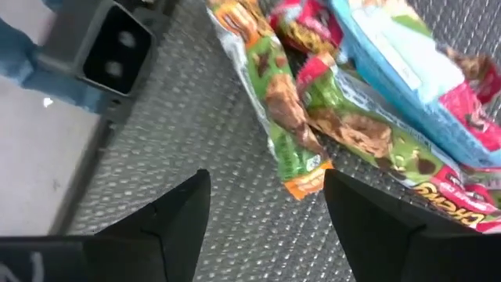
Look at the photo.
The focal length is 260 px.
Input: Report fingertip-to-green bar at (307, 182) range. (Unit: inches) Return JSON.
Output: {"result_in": 0.9}
